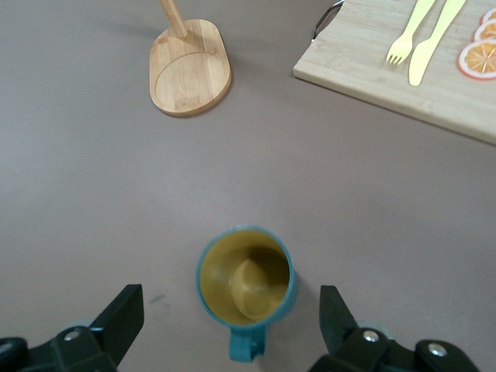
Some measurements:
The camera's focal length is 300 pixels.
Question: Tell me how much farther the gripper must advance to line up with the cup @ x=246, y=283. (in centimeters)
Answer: 16.3 centimeters.

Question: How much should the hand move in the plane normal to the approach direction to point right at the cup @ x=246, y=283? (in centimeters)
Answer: Right by 0.6 centimeters and down by 5.6 centimeters.

